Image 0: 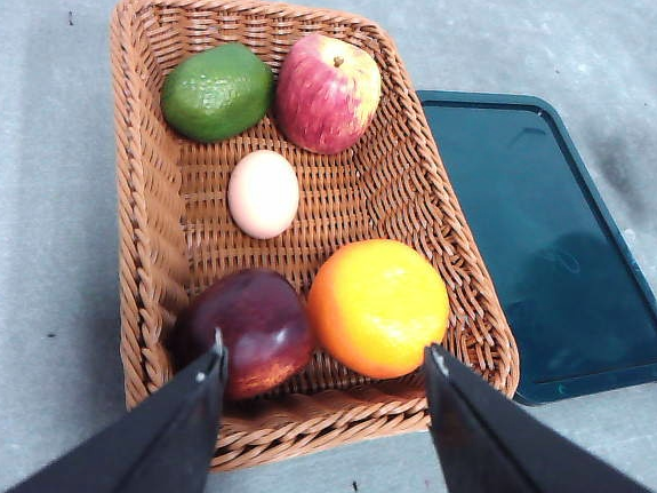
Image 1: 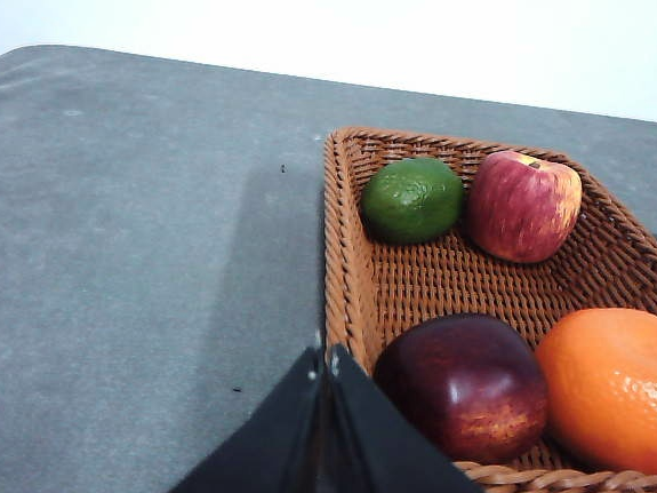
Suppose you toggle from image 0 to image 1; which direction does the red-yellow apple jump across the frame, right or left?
right

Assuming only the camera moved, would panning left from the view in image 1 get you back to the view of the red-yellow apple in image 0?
no

